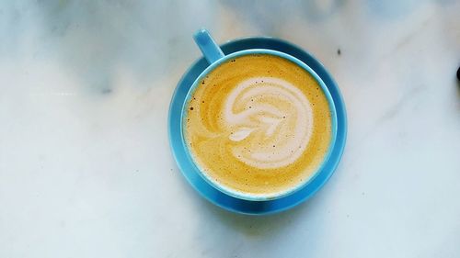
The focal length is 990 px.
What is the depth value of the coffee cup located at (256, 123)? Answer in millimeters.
Approx. 690 mm
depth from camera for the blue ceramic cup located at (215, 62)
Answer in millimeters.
Approx. 688 mm
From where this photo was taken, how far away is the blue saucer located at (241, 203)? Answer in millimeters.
Approx. 720 mm
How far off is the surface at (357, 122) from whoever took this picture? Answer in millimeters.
Approx. 738 mm
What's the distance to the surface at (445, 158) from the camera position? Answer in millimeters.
Approx. 740 mm
